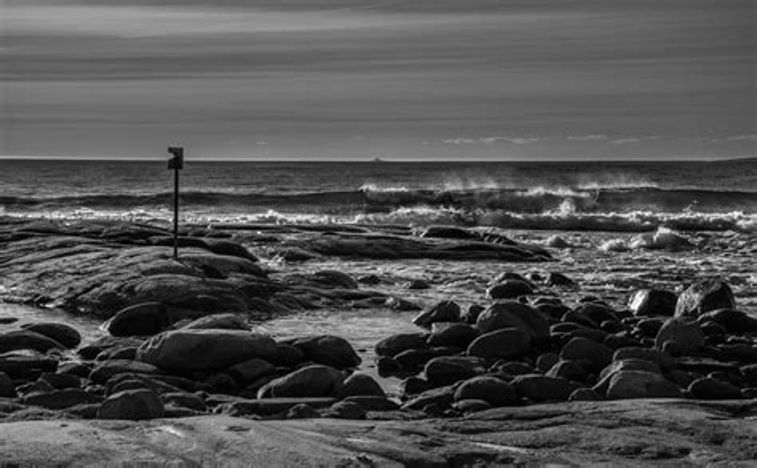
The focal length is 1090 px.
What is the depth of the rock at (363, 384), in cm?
885.2
